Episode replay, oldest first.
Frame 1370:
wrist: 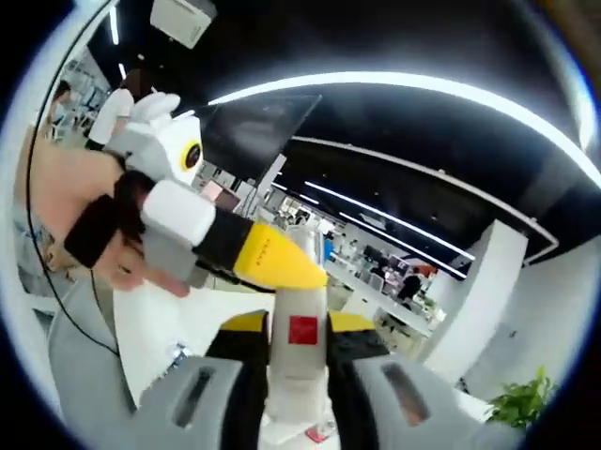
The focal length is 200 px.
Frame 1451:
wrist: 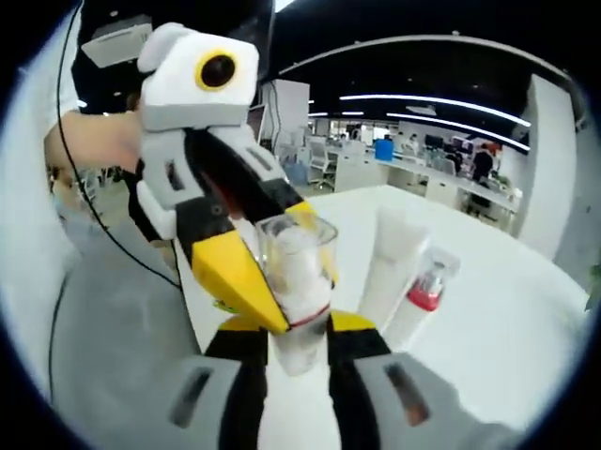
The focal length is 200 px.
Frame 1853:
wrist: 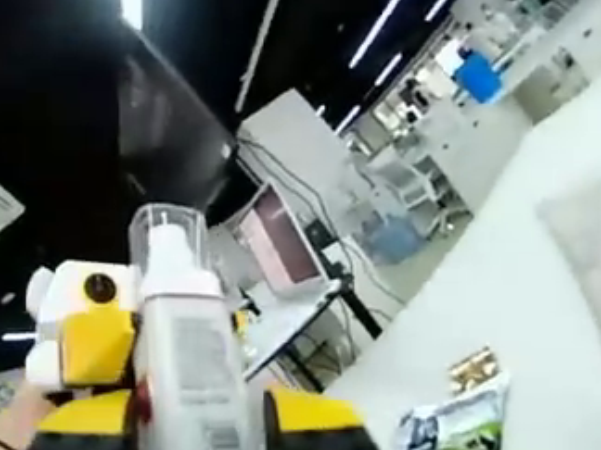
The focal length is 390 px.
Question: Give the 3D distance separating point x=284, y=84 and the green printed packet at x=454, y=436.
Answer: 5.20 m

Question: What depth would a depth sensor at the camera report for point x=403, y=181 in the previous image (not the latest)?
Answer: 3.19 m

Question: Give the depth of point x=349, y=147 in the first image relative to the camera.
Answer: 3.07 m

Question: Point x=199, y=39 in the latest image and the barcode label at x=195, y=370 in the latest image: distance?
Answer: 3.36 m

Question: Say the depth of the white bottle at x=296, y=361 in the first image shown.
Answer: 0.08 m

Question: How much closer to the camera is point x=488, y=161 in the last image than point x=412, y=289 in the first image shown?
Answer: 0.76 m

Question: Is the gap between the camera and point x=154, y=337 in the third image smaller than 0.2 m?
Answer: Yes

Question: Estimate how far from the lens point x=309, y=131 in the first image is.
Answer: 3.42 m

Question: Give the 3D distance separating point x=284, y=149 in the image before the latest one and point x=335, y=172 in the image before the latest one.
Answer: 1.51 m

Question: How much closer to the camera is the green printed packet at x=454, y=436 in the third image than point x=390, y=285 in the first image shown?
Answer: 3.95 m

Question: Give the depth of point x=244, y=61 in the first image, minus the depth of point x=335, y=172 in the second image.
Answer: -1.53 m

